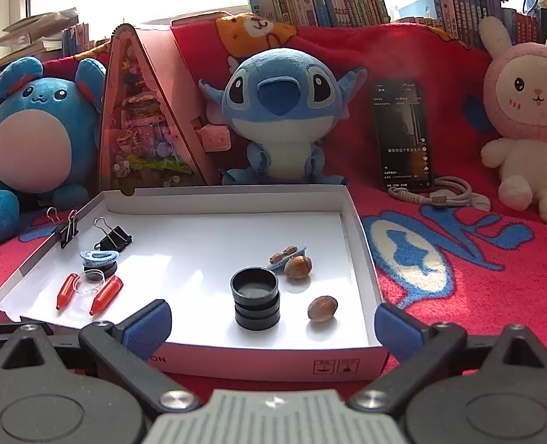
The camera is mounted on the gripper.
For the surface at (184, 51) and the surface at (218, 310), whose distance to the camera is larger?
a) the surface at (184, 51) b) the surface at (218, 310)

a)

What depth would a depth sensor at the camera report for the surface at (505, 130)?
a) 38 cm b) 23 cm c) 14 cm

a)

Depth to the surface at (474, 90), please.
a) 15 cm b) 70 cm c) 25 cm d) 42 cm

d)

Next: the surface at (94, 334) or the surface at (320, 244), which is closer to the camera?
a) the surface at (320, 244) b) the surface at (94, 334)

b)

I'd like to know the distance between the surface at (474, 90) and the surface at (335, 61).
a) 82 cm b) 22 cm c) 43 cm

b)

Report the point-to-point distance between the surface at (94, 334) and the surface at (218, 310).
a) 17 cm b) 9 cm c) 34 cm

a)

